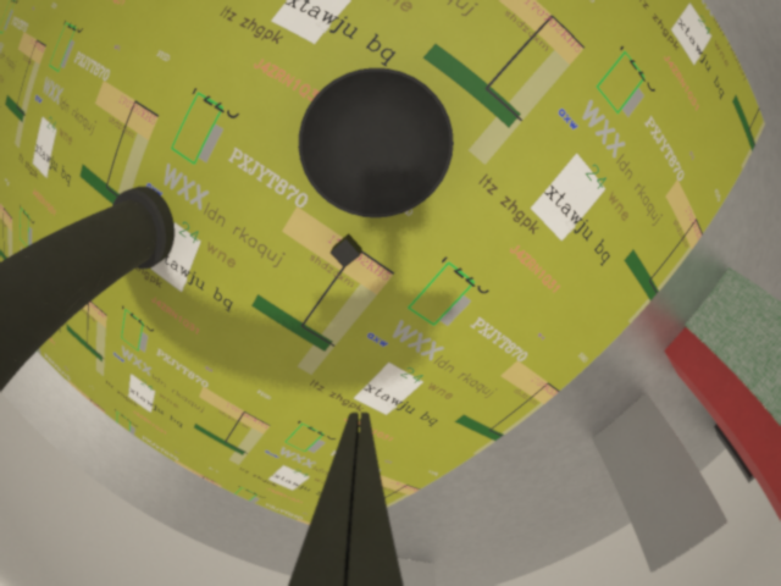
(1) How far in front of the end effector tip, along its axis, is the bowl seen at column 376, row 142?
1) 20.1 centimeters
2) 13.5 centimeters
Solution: 1)
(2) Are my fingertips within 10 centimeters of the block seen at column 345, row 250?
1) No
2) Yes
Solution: 1)
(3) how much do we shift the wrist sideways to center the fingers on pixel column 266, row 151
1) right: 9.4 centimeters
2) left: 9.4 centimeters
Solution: 2)
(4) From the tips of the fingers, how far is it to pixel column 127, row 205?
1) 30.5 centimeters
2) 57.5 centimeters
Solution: 1)
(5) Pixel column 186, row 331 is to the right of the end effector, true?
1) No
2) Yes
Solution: 1)
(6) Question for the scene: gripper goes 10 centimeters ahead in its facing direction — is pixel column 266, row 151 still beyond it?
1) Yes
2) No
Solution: 1)
